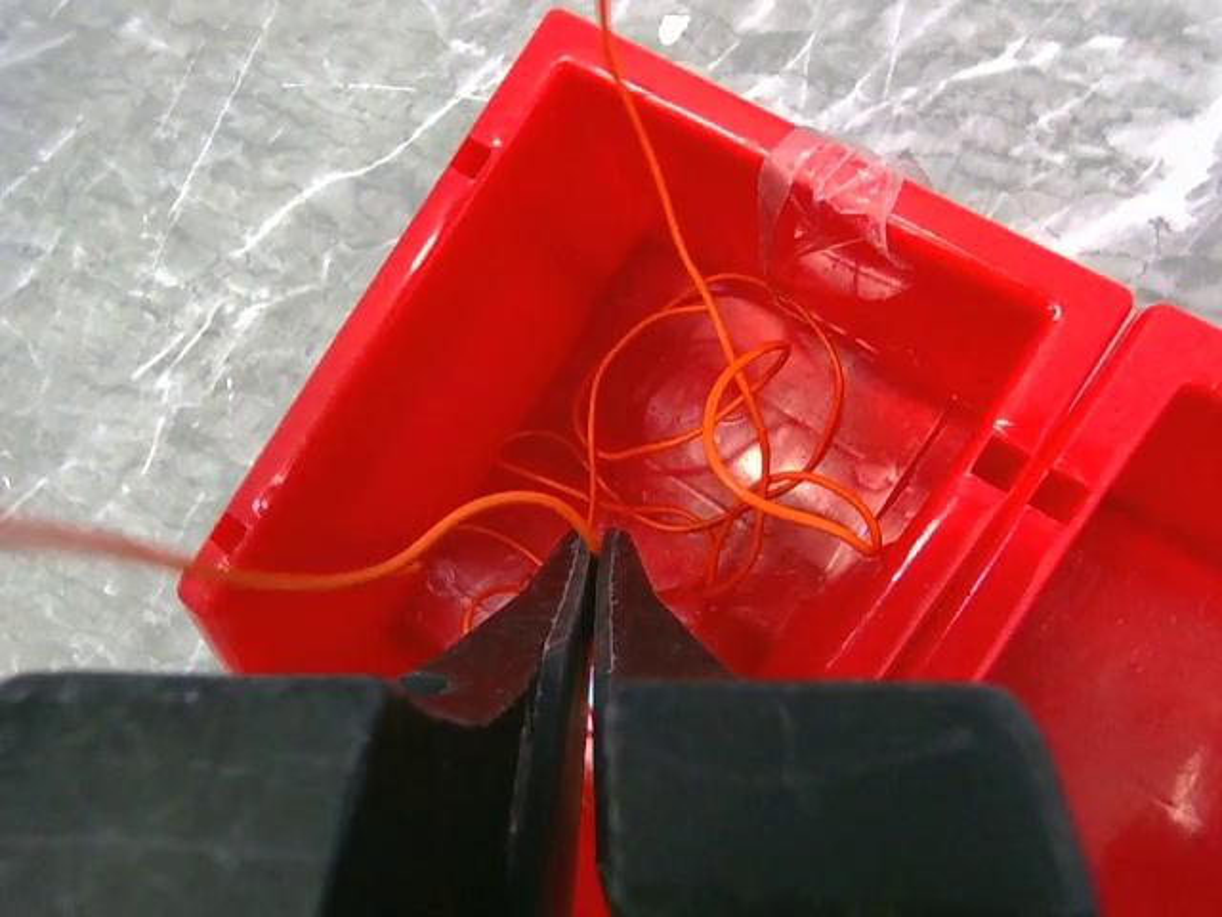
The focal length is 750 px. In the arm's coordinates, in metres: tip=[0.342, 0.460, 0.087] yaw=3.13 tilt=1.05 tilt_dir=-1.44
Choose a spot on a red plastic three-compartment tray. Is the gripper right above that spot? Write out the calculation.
Red plastic three-compartment tray: pixel (1051, 514)
Spot straight below the gripper: (664, 555)
Offset right in the image ≈ 0.078 m
Offset up in the image ≈ 0.004 m
Image right, in the arm's axes = (cos(yaw), sin(yaw)) = (cos(3.13), sin(3.13)) = (-1.000, 0.012)
Image up, in the arm's axes = (-sin(yaw), cos(yaw)) = (-0.012, -1.000)
Move = offset right * image right + offset up * image up = 0.078 * (-1.000, 0.012) + 0.004 * (-0.012, -1.000) = (-0.078, -0.003) m
Target = tip + move = (0.342, 0.460) + (-0.078, -0.003) = (0.264, 0.457) m
Distance to move = sqrt((-0.078)^2 + (-0.003)^2) = 0.078 m
Lined up (within 0.02 m)? 0.078 >= 0.02, so no
